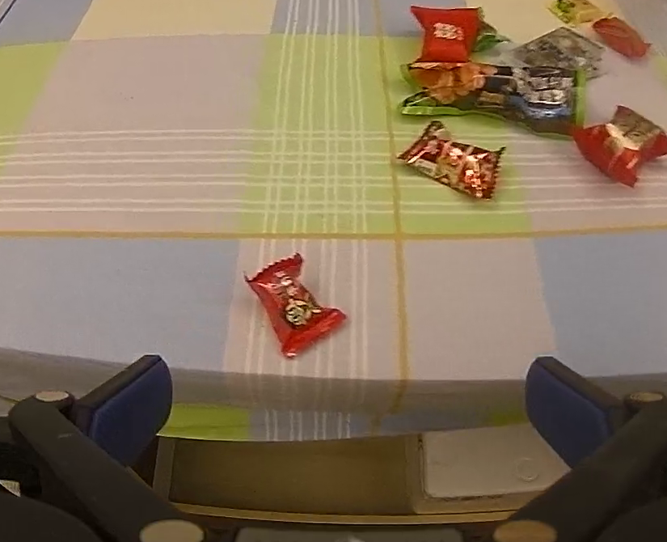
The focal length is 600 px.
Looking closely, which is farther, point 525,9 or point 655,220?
point 525,9

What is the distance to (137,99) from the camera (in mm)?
350

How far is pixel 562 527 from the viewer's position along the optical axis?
6.3 cm

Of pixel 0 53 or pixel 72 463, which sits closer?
pixel 72 463

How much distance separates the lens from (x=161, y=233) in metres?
0.294

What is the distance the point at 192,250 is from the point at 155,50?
0.174m

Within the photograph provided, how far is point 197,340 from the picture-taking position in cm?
26.3

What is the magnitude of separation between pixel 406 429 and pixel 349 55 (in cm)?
24.2

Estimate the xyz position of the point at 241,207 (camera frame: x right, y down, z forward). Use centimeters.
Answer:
(-4.7, -3.2, 30.6)

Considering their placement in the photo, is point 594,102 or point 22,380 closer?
point 22,380

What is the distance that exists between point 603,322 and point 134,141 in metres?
0.272

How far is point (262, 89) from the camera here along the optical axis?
0.361 metres

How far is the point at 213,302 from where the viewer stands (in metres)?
0.274

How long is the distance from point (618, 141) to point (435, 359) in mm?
169

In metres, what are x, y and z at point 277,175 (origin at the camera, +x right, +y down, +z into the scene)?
(-0.030, -0.050, 0.319)

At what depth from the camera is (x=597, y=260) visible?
295mm

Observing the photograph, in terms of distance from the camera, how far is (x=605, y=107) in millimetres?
369

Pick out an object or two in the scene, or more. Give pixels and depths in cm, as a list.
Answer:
- red packet (626, 144): 30.8 cm
- checked tablecloth (171, 94): 35.5 cm
- red-gold wrapper (452, 168): 31.3 cm
- small red candy (294, 306): 25.6 cm
